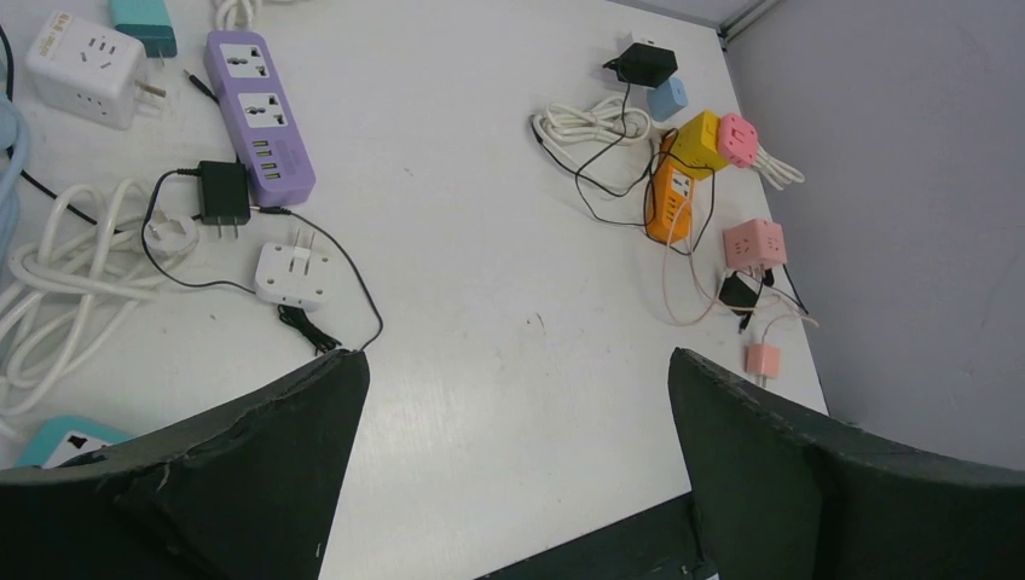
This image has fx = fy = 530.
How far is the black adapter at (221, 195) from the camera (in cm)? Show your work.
True size: about 5.2 cm
Edge pixels: (220, 162), (223, 225)
Size in pixels = sqrt((223 - 220)^2 + (225 - 162)^2) = 63 px
Distance from the camera = focal length * true size / size in pixels = 530 * 5.2 / 63 = 43.7 cm
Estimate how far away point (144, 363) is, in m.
0.400
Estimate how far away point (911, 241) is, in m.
0.734
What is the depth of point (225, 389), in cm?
42.3
